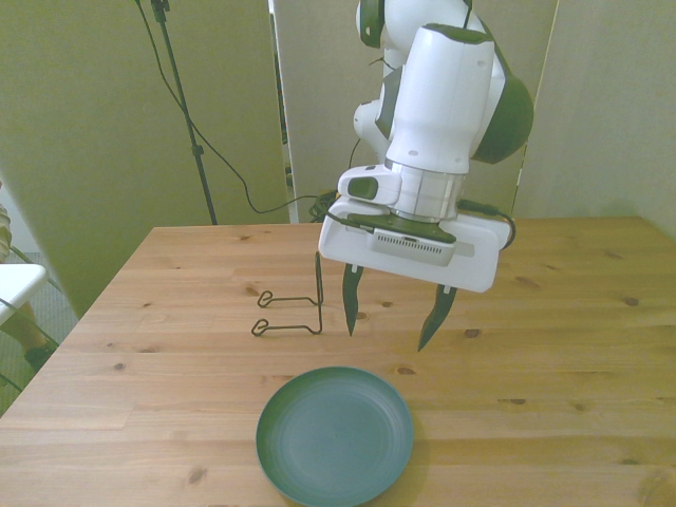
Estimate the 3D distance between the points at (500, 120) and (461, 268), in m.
0.168
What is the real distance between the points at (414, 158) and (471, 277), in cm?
14.6
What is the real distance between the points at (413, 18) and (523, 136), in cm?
24.9
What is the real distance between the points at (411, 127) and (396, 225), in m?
0.105
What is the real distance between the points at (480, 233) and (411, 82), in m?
0.166
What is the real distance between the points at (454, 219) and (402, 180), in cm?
7.6
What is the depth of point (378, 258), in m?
0.461
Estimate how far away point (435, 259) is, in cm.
44.8
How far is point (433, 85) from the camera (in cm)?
36.7
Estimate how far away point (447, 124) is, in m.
0.375
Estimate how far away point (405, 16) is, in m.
0.581
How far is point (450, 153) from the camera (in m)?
0.390
